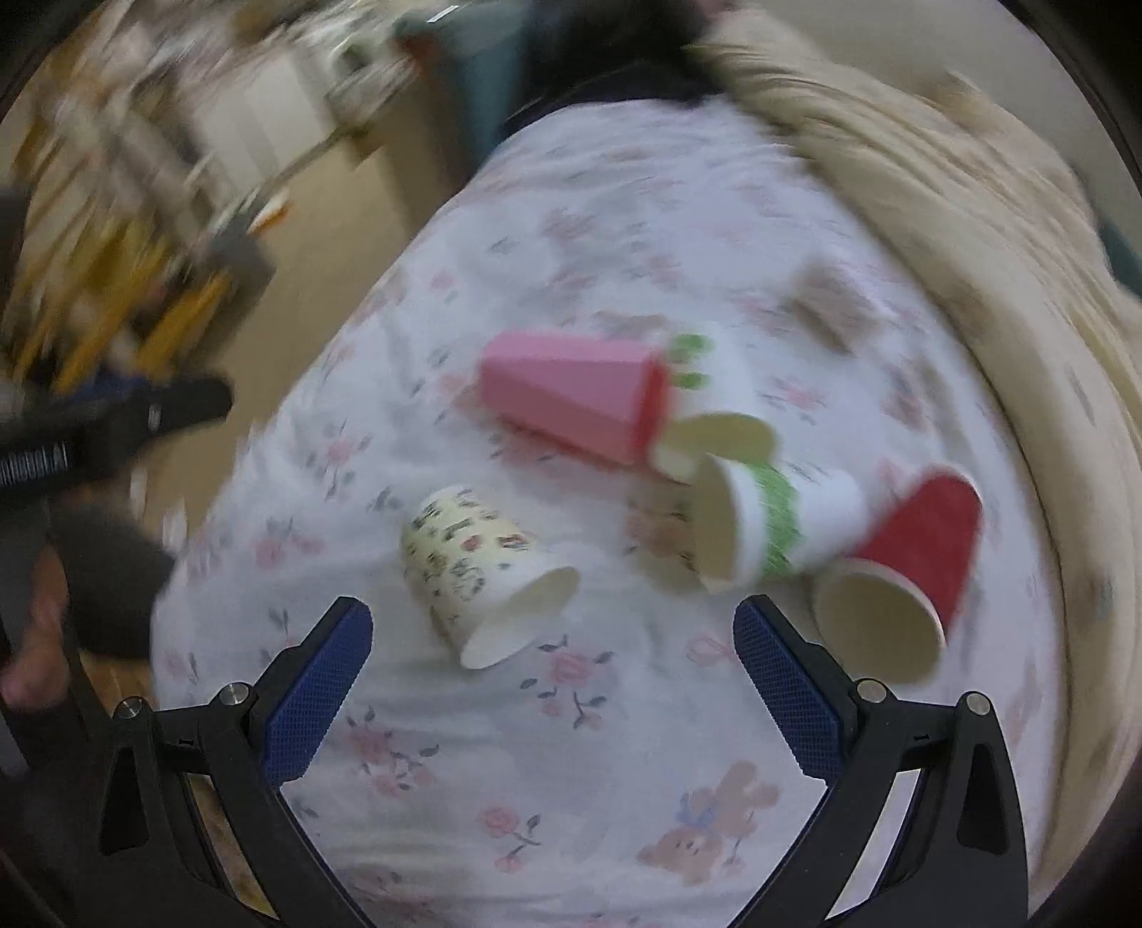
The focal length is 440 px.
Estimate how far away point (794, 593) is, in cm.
22.1
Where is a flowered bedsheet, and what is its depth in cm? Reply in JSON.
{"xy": [443, 800], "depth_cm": 18.3}
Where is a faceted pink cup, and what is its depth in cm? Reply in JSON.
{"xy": [579, 404], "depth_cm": 22.4}
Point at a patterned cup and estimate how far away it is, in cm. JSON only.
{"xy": [479, 572], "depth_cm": 17.9}
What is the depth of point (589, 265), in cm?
33.6
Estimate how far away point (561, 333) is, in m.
0.308
